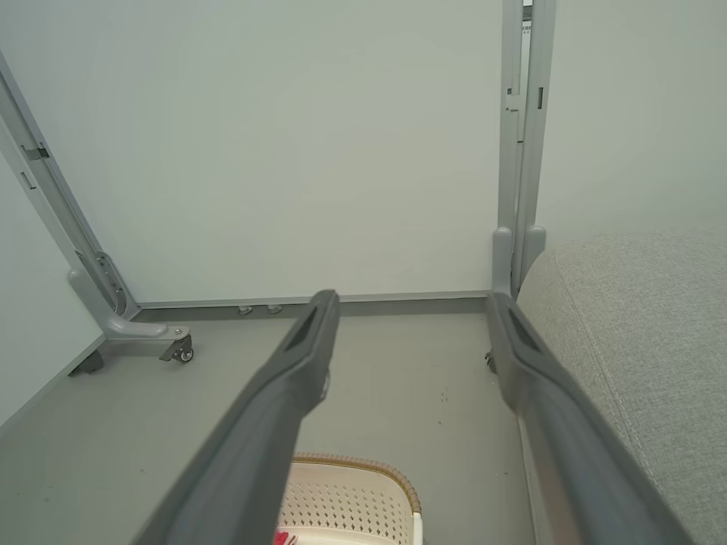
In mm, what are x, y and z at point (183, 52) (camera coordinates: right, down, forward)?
(-326, -401, 696)

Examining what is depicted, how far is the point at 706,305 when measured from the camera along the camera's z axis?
0.983ft

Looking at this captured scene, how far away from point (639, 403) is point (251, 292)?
2.812 ft

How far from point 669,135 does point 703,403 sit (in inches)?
23.29

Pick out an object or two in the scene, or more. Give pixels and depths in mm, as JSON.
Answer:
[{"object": "basket", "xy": [346, 492], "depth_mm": 488}, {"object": "seat", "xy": [709, 363], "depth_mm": 255}]

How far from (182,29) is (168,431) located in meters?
0.751

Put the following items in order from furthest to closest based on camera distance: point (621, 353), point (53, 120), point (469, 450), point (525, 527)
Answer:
1. point (53, 120)
2. point (469, 450)
3. point (525, 527)
4. point (621, 353)

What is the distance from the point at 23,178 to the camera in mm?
767

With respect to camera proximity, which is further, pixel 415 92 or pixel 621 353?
pixel 415 92

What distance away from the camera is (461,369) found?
0.750 m

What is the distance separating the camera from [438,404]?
0.690 metres

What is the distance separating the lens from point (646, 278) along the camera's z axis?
0.355 meters

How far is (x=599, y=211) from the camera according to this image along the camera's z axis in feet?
2.299

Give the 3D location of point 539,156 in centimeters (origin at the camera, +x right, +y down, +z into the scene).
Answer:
(33.3, -22.0, 67.3)

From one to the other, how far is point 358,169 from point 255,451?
724 millimetres

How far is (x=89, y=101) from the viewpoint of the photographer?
2.548 ft

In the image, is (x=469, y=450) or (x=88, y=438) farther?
(x=88, y=438)

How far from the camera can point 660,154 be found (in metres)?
0.626
